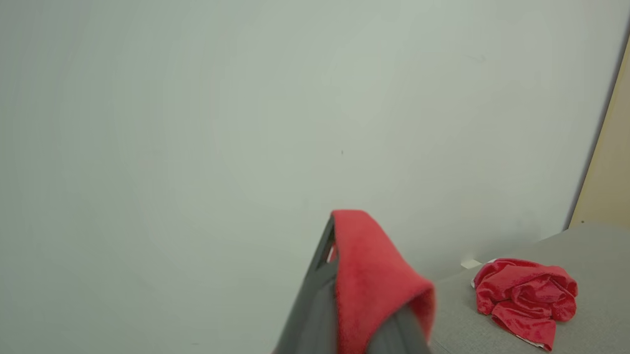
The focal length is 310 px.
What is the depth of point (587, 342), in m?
0.510
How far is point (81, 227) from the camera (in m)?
0.472
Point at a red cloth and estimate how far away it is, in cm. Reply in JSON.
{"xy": [525, 291], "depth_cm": 54.3}
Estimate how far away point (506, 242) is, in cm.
122.5
